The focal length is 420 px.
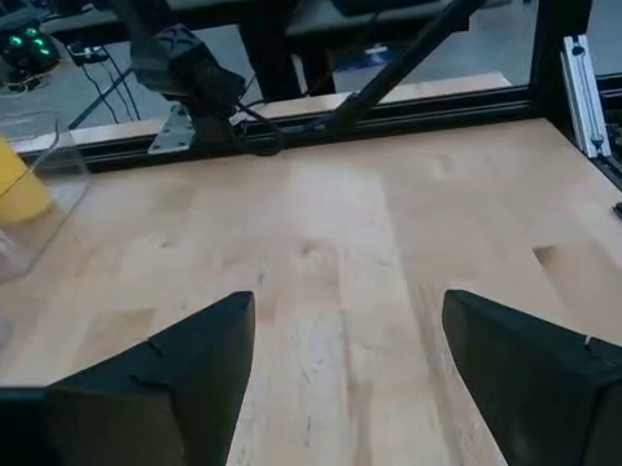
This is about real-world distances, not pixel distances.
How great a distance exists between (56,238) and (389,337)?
40.6 centimetres

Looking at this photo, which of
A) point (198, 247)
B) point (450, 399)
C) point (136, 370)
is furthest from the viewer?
point (198, 247)

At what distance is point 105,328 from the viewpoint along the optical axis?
0.361 metres

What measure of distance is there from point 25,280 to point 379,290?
367mm

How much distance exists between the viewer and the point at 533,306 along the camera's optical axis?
0.318 meters

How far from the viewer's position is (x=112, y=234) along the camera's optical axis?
476 mm

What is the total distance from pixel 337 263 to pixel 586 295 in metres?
0.196

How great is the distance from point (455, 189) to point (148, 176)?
1.325 ft

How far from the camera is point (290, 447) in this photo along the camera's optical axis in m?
0.260

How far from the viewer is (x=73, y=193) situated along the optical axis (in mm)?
562

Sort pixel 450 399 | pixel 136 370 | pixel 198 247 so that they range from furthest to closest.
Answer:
1. pixel 198 247
2. pixel 450 399
3. pixel 136 370

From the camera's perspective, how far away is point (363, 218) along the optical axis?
43.6 cm

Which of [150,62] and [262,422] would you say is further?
[150,62]

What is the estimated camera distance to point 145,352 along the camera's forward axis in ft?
0.222

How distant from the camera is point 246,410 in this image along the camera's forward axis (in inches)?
11.16

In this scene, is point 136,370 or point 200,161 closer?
point 136,370

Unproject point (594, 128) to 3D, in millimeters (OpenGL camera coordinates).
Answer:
(305, 112, -459)

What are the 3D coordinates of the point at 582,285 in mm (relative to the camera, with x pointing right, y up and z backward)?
(209, -41, -328)

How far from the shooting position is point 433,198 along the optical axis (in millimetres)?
445

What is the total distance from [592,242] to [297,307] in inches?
10.12

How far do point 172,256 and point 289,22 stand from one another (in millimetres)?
535

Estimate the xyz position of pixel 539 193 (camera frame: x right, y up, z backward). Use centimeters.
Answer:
(22.8, 3.9, -42.6)

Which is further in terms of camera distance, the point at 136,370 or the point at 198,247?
the point at 198,247
